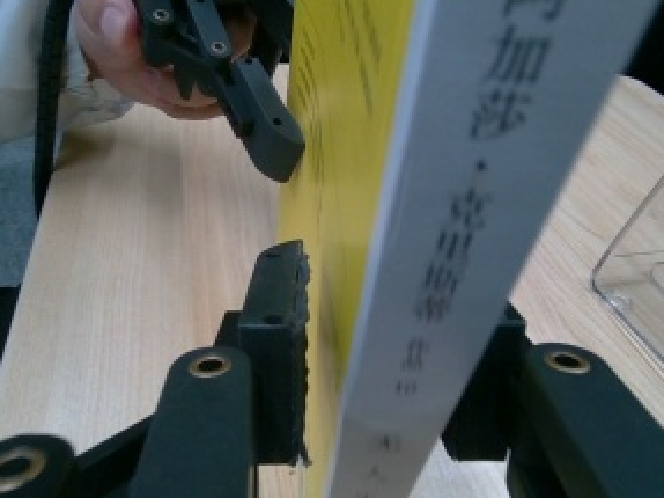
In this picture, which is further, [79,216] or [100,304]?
[79,216]

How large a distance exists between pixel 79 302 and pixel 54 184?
0.345 ft

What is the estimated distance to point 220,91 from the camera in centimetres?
18.0

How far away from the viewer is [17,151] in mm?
1346

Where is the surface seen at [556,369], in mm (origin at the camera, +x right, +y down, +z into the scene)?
(29, 16, 67)

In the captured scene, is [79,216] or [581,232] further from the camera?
[581,232]

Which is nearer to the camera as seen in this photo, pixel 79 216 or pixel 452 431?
pixel 452 431

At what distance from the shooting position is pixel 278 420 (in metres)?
0.076

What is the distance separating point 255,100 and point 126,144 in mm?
221

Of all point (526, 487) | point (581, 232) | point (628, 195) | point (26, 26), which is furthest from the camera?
point (628, 195)

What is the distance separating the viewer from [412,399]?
66 mm

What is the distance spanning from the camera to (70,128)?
0.358 meters

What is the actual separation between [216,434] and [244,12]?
8.49 inches

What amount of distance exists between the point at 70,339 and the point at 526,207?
234 millimetres

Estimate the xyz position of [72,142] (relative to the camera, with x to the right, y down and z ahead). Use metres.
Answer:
(-0.182, -0.075, 0.346)

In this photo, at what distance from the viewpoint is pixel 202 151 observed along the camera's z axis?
359 mm

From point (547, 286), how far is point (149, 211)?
24.2 centimetres

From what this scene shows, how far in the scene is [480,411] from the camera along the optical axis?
78mm

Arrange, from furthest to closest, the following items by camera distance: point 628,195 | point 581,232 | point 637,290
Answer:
point 628,195
point 581,232
point 637,290

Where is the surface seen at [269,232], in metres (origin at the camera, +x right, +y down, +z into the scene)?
(-0.038, -0.010, 0.303)

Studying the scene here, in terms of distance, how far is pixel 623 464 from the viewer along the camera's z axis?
52 mm

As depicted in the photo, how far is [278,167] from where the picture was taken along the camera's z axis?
174mm

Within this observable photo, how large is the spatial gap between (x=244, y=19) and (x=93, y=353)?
167 mm
